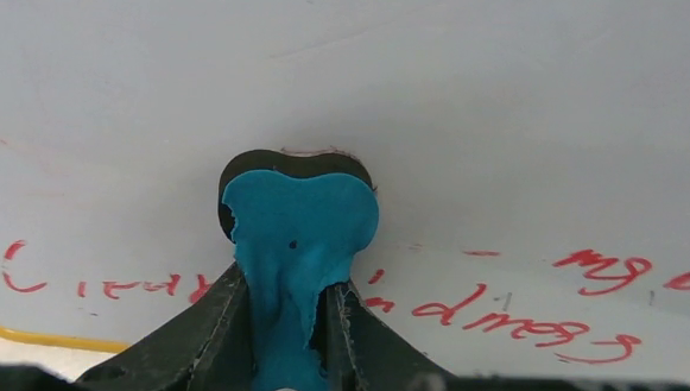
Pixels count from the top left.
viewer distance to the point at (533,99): 0.124 m
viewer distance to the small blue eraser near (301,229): 0.118 m
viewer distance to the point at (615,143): 0.132 m
